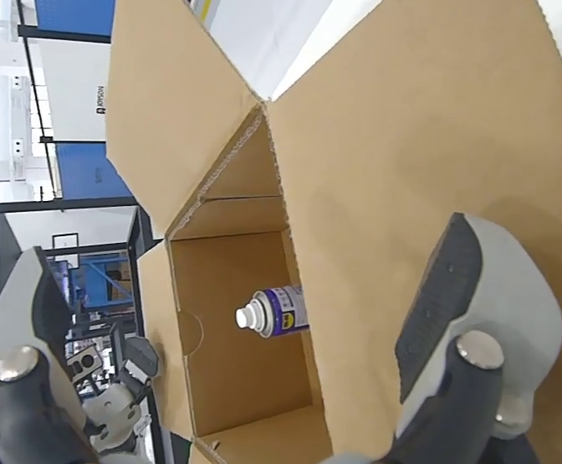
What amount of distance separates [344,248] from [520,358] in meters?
0.098

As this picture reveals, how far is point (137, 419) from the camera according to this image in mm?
492

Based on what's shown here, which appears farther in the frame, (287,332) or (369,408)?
(287,332)

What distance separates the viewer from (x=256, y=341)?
1.574 feet

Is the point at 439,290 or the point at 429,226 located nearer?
the point at 439,290

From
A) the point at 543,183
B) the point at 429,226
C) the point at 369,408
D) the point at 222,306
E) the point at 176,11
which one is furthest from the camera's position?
the point at 222,306

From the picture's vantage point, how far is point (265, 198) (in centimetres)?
36.4

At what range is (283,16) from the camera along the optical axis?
1788 mm

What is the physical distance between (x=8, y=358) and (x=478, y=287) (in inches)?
3.64

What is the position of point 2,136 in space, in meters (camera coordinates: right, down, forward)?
(-3.521, -1.161, 4.715)

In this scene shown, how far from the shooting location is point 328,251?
182 mm

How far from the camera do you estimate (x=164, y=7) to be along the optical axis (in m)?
0.211

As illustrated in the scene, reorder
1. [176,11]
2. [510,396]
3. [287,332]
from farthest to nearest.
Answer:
[287,332] → [176,11] → [510,396]

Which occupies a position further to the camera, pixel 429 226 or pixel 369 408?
pixel 369 408

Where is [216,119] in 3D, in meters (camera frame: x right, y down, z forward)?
(-0.040, -0.065, 0.234)

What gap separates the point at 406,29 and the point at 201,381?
16.20 inches

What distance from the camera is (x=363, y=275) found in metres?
0.167

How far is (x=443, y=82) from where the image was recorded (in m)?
0.124

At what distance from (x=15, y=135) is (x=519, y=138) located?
586.2cm

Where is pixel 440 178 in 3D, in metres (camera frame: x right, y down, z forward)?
(0.050, -0.016, 0.129)

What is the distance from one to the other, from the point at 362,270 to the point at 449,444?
0.103 metres

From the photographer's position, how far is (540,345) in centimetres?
8.0
